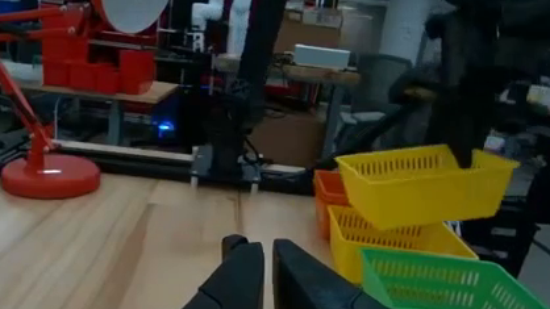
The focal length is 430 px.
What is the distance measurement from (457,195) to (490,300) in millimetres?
115

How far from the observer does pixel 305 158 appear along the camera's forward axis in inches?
107.26

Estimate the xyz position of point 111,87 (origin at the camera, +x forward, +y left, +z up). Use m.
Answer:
(2.129, 0.836, 0.341)

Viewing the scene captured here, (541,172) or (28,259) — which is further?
(541,172)

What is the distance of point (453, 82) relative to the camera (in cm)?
53.1

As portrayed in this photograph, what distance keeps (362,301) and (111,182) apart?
2.315ft

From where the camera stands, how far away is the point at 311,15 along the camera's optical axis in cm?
266.4

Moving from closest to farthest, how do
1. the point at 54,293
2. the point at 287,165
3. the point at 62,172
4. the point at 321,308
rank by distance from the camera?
the point at 321,308 → the point at 54,293 → the point at 62,172 → the point at 287,165

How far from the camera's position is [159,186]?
0.728 metres

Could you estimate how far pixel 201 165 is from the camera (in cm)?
76.9

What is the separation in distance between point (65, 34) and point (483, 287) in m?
0.604

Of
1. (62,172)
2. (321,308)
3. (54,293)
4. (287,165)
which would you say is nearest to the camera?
(321,308)

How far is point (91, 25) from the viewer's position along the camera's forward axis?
566 millimetres

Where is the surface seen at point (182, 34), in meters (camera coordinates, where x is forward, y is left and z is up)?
(2.988, 0.652, 0.830)

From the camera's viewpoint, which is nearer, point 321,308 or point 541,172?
point 321,308

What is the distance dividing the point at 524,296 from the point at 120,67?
2.112m

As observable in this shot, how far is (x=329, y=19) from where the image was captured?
2.694 metres

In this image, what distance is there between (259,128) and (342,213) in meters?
2.085

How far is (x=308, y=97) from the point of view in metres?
3.147

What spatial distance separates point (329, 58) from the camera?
8.178ft

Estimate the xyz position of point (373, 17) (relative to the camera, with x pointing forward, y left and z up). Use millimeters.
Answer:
(3825, -823, 1160)

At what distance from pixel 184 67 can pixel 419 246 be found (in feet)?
8.574

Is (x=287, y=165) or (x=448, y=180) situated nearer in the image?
(x=448, y=180)
